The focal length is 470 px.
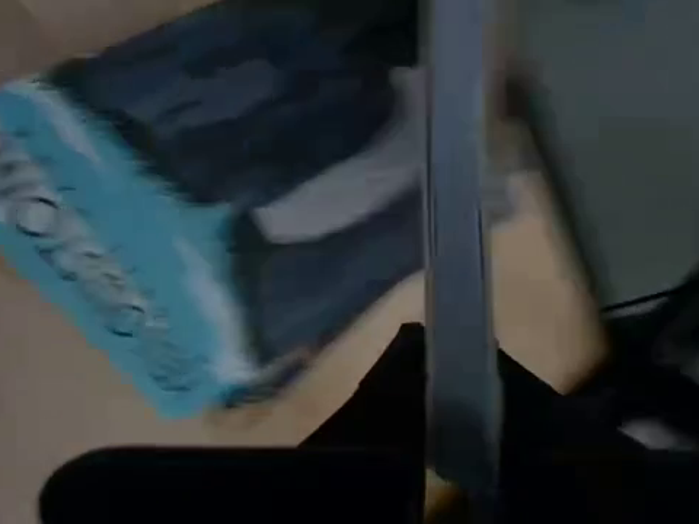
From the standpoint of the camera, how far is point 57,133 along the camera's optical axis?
164 millimetres

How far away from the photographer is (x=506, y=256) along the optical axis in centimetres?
28.5

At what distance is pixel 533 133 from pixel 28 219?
23.9 cm

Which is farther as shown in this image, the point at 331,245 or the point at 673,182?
the point at 673,182

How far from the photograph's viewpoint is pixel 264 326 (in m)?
0.216

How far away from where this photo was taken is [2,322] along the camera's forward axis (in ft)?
0.688

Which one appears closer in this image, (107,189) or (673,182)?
(107,189)

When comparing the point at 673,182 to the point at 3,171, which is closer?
the point at 3,171

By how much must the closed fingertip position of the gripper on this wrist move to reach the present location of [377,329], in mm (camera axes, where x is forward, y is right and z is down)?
(165, -3, 19)

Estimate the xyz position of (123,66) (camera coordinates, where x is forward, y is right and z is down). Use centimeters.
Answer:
(16.7, -7.6, -6.6)

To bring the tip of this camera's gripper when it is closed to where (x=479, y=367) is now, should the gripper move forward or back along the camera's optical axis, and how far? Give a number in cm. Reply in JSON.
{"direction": "back", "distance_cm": 3.6}

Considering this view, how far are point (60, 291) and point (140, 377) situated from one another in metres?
0.048

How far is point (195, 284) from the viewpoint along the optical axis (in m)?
0.197

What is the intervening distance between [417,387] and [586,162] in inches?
10.22

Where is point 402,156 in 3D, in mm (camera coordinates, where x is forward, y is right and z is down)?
(208, 24, -47)

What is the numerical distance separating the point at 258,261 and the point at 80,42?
0.103 meters

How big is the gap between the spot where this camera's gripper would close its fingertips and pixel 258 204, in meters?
0.112

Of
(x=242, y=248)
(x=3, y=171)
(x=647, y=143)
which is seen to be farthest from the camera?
(x=647, y=143)

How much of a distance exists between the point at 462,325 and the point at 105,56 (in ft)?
0.525

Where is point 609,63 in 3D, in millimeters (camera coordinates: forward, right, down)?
(260, 151, -115)

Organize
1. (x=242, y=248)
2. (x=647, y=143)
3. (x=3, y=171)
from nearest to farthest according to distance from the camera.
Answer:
(x=3, y=171) → (x=242, y=248) → (x=647, y=143)

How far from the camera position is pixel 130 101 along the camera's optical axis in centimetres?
16.8

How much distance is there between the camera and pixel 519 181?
0.268 m

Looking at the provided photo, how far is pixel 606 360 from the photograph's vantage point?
1.167 ft

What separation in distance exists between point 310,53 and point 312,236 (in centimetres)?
7.3

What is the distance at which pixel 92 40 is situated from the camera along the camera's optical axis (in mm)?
184

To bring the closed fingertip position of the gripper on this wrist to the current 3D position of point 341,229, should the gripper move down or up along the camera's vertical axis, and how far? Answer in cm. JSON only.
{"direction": "up", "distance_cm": 3.5}
